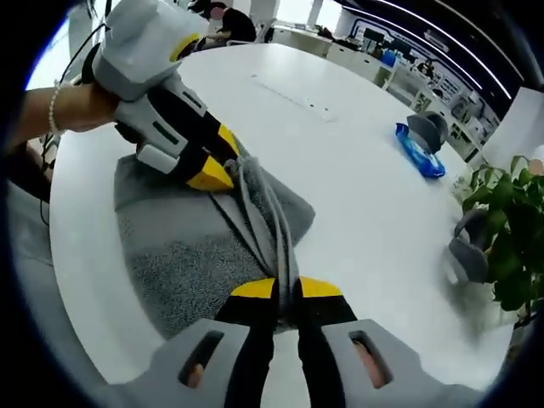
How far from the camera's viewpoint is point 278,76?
16.77 inches

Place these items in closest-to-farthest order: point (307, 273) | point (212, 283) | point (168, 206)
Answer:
point (212, 283) < point (168, 206) < point (307, 273)

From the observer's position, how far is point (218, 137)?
0.543 ft

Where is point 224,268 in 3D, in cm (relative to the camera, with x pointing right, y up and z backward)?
(-4.4, -5.4, -12.7)

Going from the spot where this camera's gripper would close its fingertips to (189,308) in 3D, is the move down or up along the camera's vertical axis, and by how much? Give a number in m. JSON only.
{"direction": "down", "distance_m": 0.029}

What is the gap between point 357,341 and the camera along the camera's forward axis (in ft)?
0.154

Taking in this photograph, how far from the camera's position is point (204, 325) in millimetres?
54

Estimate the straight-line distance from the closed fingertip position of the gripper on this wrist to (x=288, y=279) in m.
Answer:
0.019

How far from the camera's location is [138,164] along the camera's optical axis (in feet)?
0.514

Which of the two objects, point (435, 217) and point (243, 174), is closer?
point (243, 174)

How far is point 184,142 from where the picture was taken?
12.7cm

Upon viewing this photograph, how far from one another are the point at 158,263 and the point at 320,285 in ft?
0.417

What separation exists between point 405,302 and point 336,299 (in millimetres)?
178

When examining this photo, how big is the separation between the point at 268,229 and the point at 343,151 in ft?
0.696

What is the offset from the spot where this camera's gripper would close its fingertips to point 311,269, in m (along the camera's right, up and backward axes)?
(0.019, -0.017, -0.044)

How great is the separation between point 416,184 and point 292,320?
34.1 cm

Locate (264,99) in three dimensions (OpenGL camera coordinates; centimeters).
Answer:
(-3.5, 20.9, -33.5)

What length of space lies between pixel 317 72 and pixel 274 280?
0.674m

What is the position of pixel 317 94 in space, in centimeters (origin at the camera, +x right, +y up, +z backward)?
(9.2, 26.4, -39.6)

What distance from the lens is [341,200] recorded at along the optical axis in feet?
0.744

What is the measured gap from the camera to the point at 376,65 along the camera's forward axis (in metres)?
1.626

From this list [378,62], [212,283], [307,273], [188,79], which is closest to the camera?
[212,283]

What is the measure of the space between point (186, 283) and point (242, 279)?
0.046m

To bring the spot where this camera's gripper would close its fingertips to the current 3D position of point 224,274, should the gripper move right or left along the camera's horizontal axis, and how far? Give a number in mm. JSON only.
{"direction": "left", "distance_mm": 55}

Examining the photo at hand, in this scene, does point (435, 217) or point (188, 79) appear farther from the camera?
point (188, 79)

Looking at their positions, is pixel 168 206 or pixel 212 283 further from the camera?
pixel 168 206

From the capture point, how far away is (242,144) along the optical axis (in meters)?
0.249
